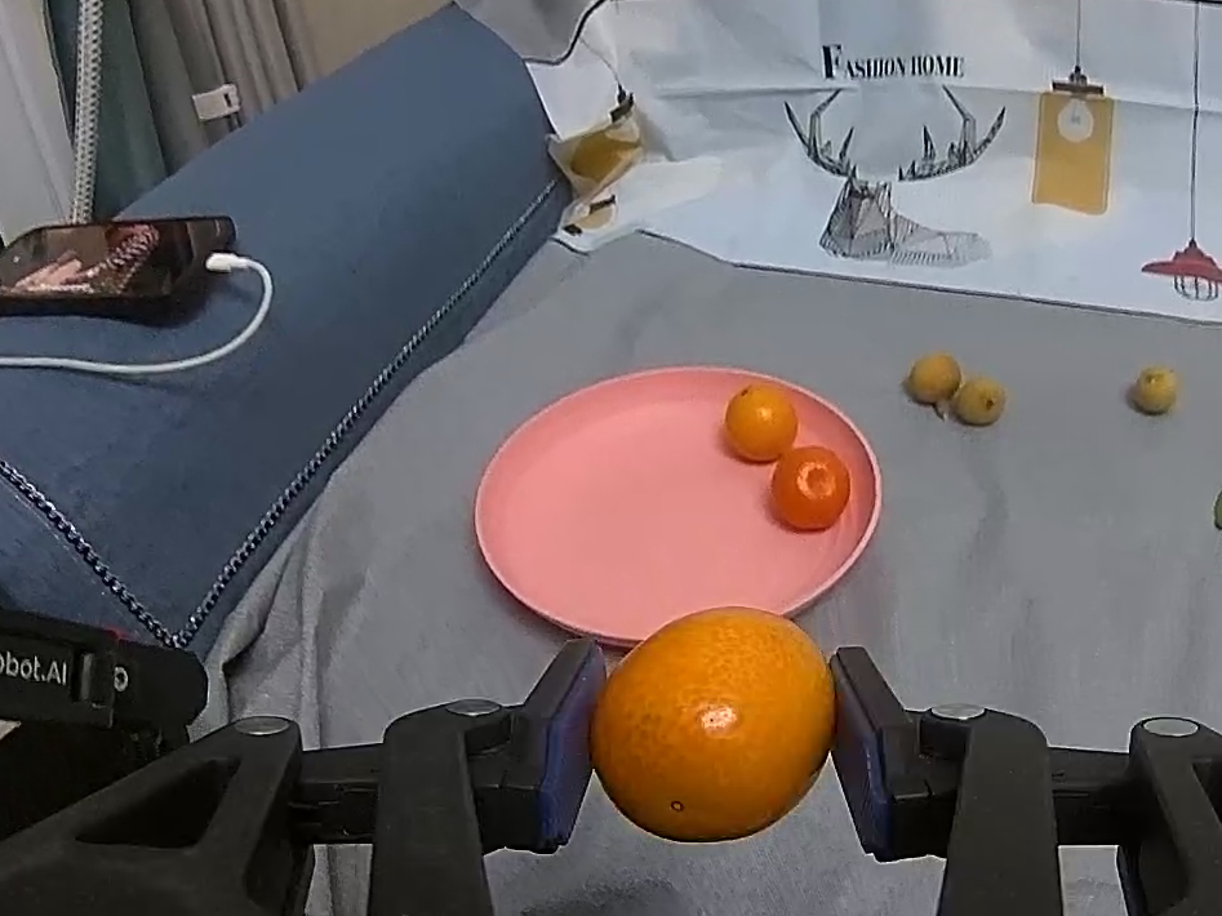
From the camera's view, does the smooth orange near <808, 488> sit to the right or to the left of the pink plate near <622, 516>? right
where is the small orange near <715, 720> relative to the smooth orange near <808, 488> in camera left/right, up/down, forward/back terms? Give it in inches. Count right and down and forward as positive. -1.7, 0.5, -13.6
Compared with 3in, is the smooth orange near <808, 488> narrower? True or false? true
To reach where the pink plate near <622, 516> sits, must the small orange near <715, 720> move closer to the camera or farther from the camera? farther
